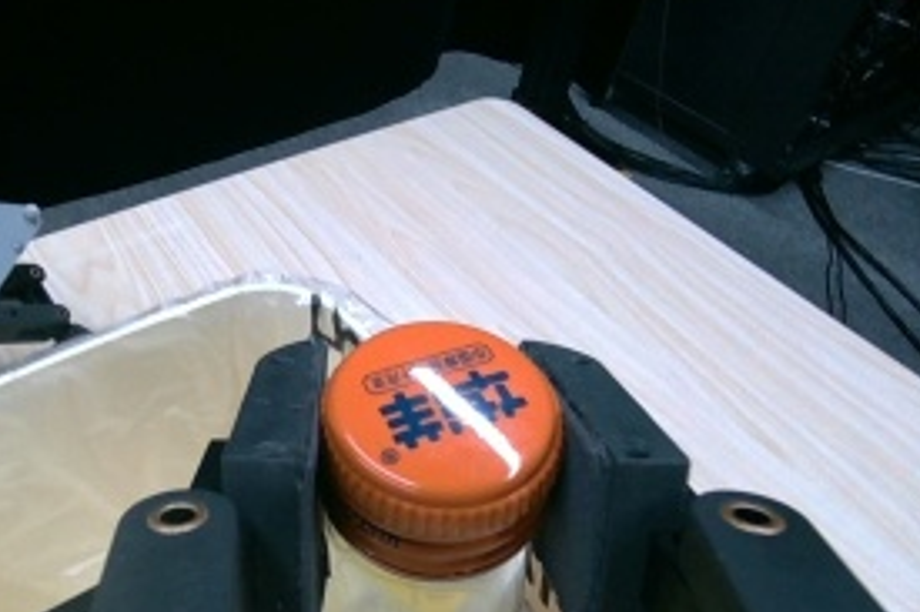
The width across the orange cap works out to 25 millimeters.
